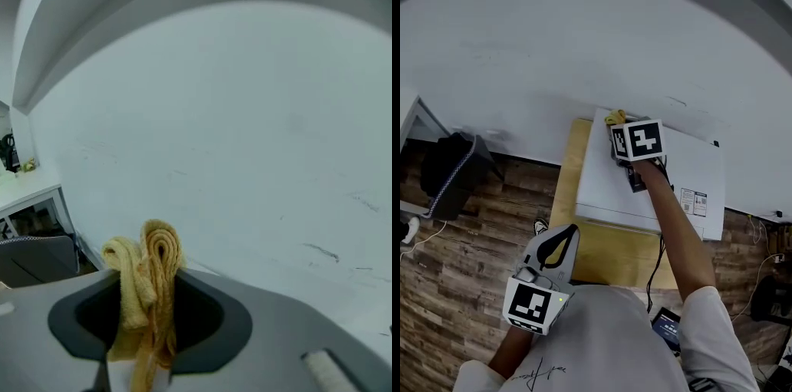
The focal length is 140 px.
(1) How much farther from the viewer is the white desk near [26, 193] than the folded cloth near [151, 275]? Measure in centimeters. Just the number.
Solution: 40.5
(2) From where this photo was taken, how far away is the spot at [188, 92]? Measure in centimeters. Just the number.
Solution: 21.3
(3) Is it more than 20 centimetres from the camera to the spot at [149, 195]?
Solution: Yes
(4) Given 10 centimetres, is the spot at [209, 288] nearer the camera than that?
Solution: Yes
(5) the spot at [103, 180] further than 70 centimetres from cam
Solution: No
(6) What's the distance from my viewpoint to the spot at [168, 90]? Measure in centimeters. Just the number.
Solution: 22.3
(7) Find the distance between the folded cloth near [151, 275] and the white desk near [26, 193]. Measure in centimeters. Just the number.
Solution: 108.3
